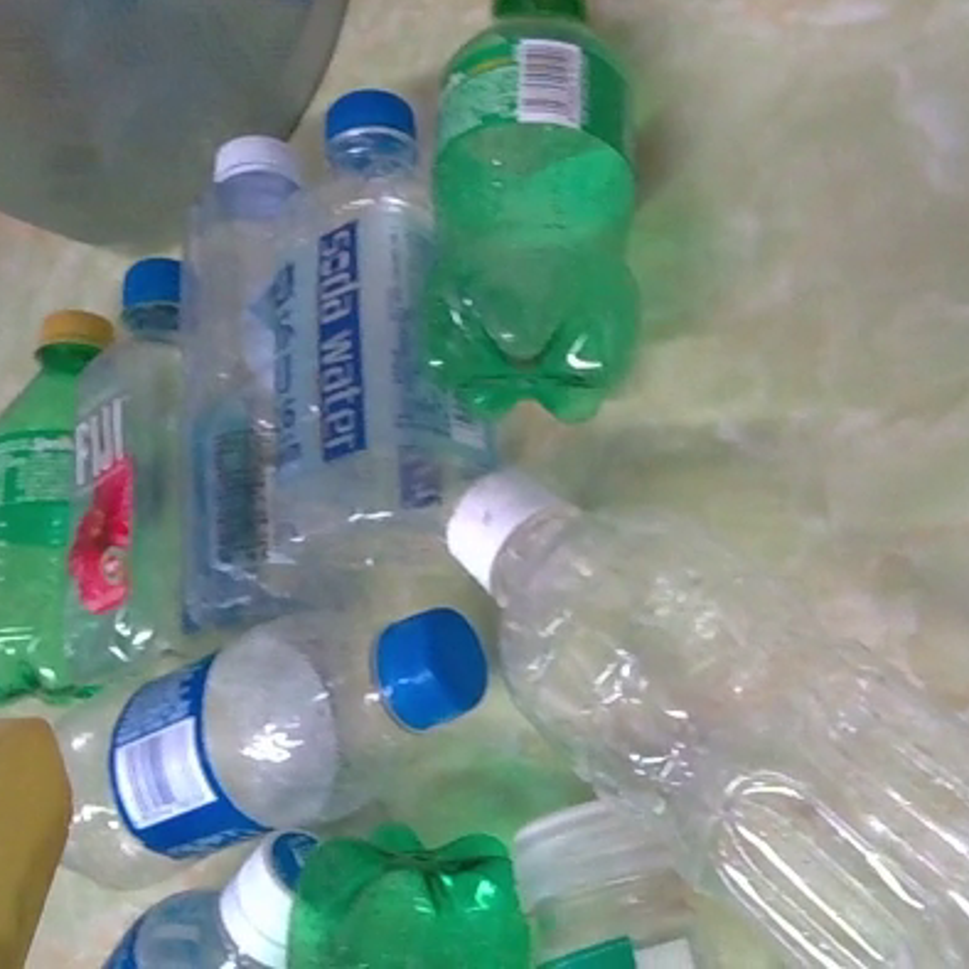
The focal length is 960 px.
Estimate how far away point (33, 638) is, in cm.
34.4
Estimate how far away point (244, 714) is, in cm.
26.7
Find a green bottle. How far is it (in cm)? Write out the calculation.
Position in the image: (534, 180)
Edges: (434, 184), (633, 184)
Span in the image = 633 - 434 = 199 px
Actual span: about 5.7 cm
Depth = focal length * actual span / span in the image = 960 * 5.7 / 199 = 27.5 cm
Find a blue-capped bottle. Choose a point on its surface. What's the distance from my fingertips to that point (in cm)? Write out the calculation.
Where the fingertips would meet: at (541, 755), depth: about 9.3 cm
Blue-capped bottle: at (279, 734), depth: about 26.3 cm
Forward = object depth - fingertip depth = 26.3 - 9.3 = 17.0 cm
Right of the fingertips: about -6.9 cm
Down from the fingertips: about 6.1 cm
Straight-line distance = sqrt(forward^2 + right^2 + down^2) = sqrt(17.0^2 + (-6.9)^2 + 6.1^2) = 19.3 cm
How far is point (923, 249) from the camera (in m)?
0.248
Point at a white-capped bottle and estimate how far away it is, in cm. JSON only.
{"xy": [234, 925], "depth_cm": 25.5}
